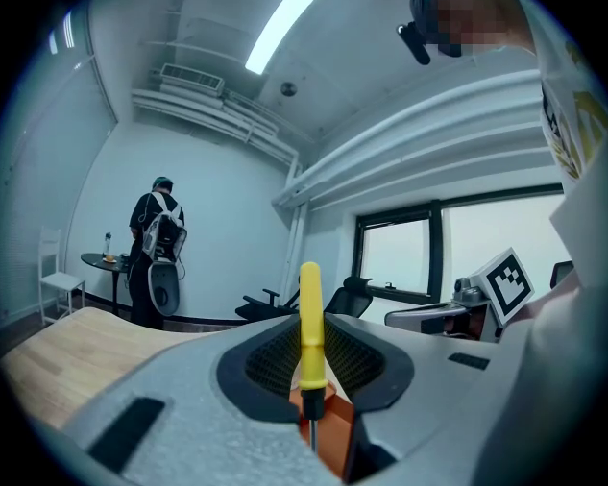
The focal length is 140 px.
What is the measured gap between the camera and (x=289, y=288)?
1844 millimetres

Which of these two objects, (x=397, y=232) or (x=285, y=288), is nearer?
(x=397, y=232)

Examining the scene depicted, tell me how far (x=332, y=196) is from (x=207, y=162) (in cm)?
181.0

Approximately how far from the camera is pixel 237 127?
161.9cm

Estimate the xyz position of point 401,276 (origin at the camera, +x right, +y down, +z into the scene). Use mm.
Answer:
(945, 325, 1243)

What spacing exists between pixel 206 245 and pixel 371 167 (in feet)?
6.744

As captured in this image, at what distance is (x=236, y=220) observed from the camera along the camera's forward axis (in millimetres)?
1912

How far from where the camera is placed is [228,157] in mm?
1857

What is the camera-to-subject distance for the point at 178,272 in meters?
1.445

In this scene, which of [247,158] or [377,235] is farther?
[247,158]

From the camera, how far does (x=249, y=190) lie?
2.034 m

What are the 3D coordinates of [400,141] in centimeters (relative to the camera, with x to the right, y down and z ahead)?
(69.5, -74.1, 81.3)

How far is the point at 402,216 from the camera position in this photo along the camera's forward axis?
1.301 meters

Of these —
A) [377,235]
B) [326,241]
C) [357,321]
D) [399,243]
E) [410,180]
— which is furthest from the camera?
[326,241]

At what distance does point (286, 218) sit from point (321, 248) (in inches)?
35.12

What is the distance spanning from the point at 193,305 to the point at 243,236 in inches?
44.96

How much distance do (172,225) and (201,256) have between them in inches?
31.11

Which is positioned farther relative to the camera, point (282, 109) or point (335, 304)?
point (282, 109)

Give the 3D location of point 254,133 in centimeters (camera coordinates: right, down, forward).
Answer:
(-71.7, -155.6, 173.3)

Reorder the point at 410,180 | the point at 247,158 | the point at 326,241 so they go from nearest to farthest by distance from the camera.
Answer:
the point at 410,180
the point at 326,241
the point at 247,158

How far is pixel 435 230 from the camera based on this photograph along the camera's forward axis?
983 millimetres

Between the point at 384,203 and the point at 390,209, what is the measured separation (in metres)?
0.170

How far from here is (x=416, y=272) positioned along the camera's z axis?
112.7cm
